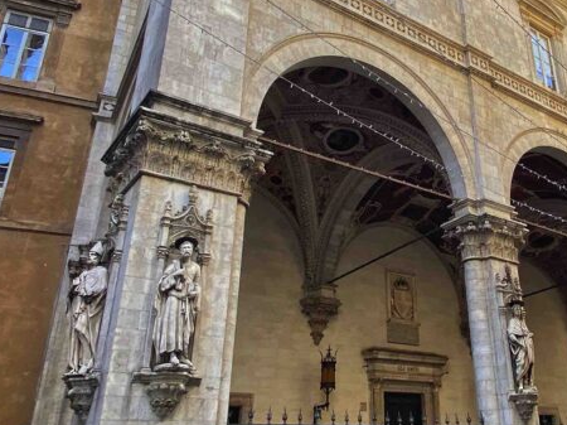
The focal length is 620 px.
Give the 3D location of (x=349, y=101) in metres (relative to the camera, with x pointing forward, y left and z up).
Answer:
(12.39, -1.37, 2.24)

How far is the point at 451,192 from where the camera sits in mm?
10665

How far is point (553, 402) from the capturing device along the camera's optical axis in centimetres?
1683

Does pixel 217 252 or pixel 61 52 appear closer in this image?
pixel 217 252

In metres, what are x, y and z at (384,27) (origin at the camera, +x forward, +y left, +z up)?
(10.68, -1.80, 3.27)

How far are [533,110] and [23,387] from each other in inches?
412

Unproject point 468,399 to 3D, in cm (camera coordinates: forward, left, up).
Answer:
(1562, -476, -477)

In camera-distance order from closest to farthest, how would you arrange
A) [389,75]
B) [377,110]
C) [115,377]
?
[115,377] → [389,75] → [377,110]

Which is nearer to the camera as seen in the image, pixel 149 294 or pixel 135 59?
pixel 149 294

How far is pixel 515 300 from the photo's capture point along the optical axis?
9641 mm

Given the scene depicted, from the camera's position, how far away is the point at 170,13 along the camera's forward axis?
8.57 metres

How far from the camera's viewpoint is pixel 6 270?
1134cm

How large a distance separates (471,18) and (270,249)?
268 inches

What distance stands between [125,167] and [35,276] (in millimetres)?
4041

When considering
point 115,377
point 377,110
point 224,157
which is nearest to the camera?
point 115,377

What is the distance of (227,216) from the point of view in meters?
7.88

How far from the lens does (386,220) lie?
1593 cm

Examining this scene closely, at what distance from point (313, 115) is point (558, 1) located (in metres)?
7.83

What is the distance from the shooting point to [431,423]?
14.8m

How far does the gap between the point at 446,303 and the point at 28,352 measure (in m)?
9.96

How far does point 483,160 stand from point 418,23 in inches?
114

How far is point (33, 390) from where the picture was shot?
10.8m
